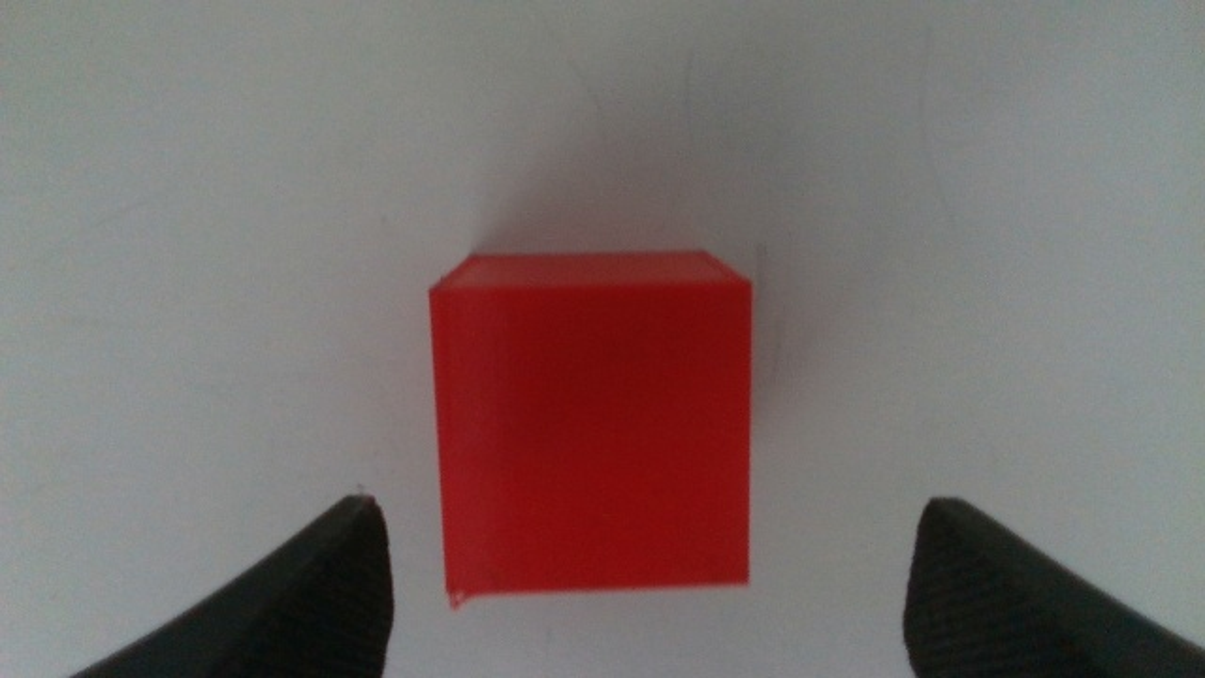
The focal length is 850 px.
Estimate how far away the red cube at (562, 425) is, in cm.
12.8
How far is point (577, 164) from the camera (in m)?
0.169
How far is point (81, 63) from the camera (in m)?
0.162
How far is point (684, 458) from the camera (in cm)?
12.9
